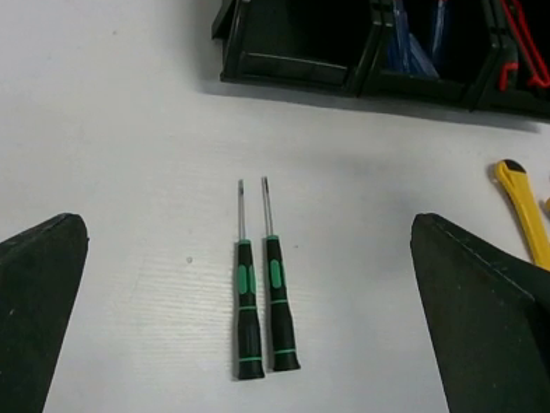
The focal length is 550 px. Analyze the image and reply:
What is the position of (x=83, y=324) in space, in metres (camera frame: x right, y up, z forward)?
(-0.125, -0.076, 0.359)

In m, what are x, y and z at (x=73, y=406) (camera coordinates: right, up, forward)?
(-0.125, -0.123, 0.345)

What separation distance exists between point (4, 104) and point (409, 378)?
0.36 m

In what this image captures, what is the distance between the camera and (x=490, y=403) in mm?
103

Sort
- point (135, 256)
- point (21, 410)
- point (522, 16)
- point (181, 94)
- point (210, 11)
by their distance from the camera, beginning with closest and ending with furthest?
point (21, 410), point (135, 256), point (181, 94), point (210, 11), point (522, 16)

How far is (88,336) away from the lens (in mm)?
358

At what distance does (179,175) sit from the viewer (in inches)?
16.09

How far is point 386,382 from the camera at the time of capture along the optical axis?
429mm

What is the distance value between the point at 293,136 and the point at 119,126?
0.14 m

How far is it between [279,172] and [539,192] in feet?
0.92

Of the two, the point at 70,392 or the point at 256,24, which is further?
the point at 256,24

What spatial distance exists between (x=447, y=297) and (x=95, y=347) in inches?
11.35

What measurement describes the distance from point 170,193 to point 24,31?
0.531 feet

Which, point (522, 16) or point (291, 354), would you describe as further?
point (522, 16)

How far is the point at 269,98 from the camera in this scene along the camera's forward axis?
0.46 metres

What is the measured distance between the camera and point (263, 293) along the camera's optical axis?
408 millimetres

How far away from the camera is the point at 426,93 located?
47.8 cm

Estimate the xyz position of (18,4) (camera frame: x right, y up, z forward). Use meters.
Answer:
(-0.193, 0.151, 0.395)

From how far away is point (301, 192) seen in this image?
1.454 feet

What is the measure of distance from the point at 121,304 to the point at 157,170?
10.0cm

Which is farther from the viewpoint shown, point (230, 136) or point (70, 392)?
point (230, 136)

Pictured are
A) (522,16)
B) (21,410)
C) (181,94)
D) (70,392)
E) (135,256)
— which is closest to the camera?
(21,410)

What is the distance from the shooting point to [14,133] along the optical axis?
371mm
